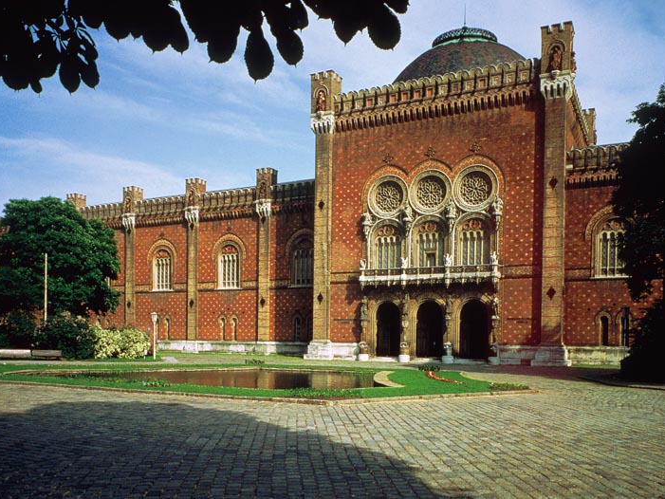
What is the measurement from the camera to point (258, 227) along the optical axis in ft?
148

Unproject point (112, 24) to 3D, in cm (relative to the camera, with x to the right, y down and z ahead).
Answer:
(-138, -141, 410)

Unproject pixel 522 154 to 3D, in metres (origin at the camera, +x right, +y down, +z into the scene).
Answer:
(10.05, -5.05, 34.77)

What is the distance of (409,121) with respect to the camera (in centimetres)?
3793

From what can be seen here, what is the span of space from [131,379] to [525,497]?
15.3 metres

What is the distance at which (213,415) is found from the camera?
1250 centimetres

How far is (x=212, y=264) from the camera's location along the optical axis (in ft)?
154

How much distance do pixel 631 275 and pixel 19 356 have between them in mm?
25858

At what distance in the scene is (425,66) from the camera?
4153 centimetres

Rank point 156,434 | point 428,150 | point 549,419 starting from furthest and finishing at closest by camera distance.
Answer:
point 428,150
point 549,419
point 156,434

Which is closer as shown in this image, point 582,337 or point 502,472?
point 502,472

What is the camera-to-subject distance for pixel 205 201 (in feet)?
156

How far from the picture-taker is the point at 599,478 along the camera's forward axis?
7794 mm

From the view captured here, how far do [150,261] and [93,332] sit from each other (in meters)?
19.1

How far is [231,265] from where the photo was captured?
46.2 metres

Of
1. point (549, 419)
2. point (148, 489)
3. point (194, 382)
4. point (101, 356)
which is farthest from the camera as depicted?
point (101, 356)

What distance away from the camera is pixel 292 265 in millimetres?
43393

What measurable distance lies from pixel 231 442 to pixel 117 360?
22.3 meters

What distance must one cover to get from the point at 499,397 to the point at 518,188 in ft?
65.7

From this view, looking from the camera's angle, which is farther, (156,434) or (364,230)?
(364,230)

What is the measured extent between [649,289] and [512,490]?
22024 mm

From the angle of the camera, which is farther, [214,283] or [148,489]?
[214,283]

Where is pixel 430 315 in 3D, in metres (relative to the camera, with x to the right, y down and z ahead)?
(5.61, 3.79, 37.69)
